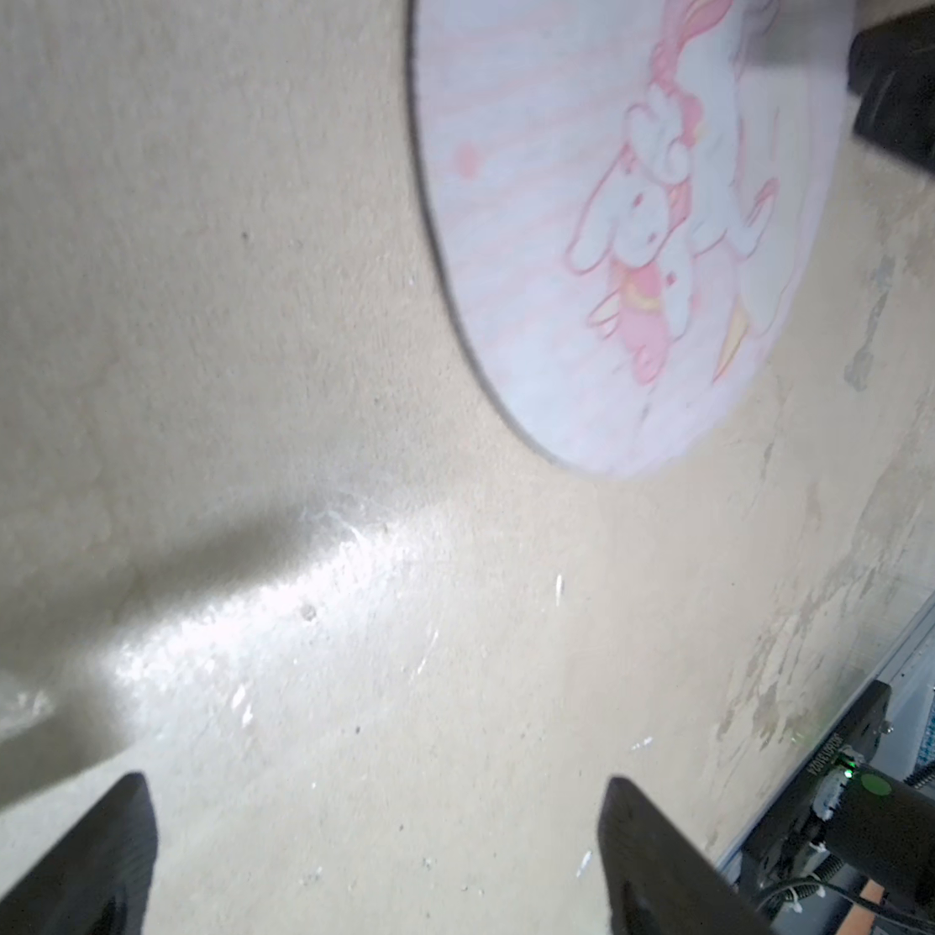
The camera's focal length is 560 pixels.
> The pink unicorn coaster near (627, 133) — left of the gripper or not?
No.
> Using the camera on the wrist, should the hand be nudged up or down to point right at the pink unicorn coaster? Reply in plain English.
Up, in the image.
> By how much should the gripper move forward to bring its tips level with the pink unicorn coaster? Reply in plain English.
Something like 9.3 centimeters.
